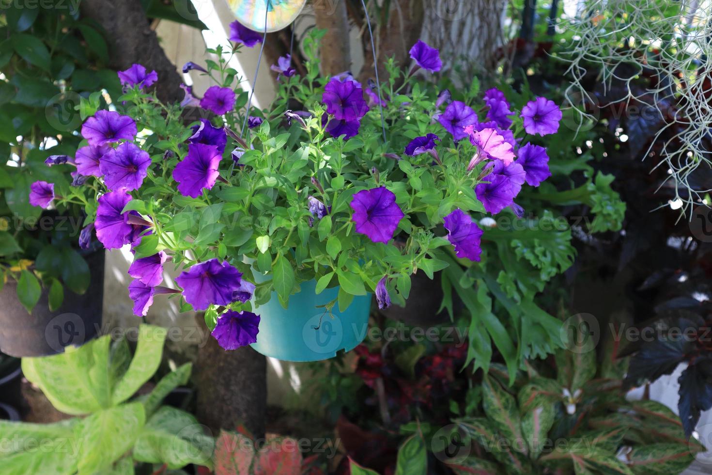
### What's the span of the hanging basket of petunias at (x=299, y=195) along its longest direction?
~59.2 cm

